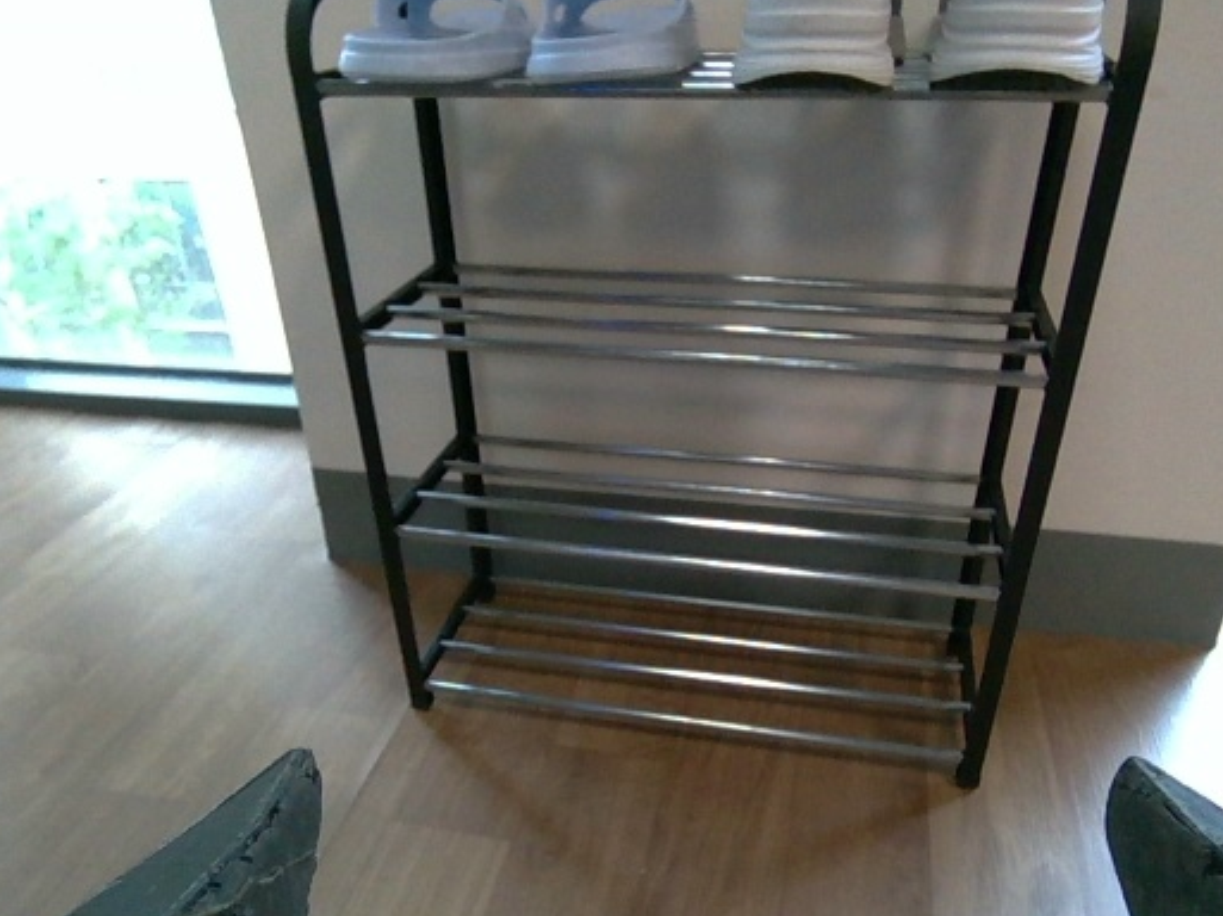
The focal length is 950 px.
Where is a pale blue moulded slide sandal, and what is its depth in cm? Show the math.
Pixel: (601, 32)
Edges: (537, 34), (697, 34)
Span in pixels = 697 − 537 = 160 px
Physical span ≈ 9.8 cm
Depth = focal length × physical span ÷ span in pixels = 950 × 9.8 ÷ 160 = 58.2 cm
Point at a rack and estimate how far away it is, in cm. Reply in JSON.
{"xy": [783, 640], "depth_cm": 100.2}
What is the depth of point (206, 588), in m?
1.113
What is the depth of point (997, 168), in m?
0.712
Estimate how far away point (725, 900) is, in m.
0.717
